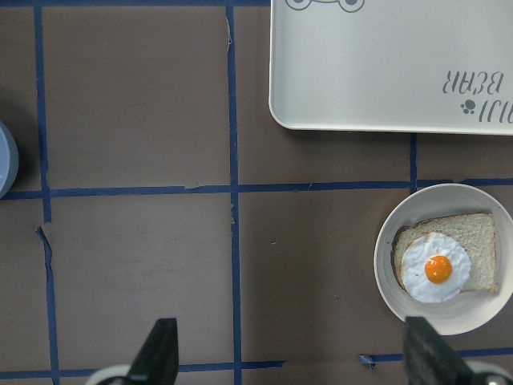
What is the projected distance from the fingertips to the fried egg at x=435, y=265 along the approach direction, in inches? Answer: Approx. 12.1 inches.
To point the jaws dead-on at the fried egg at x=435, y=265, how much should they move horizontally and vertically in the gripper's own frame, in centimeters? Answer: Move 20.9 centimeters right and 6.7 centimeters down.
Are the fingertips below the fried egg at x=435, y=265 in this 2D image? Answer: Yes.
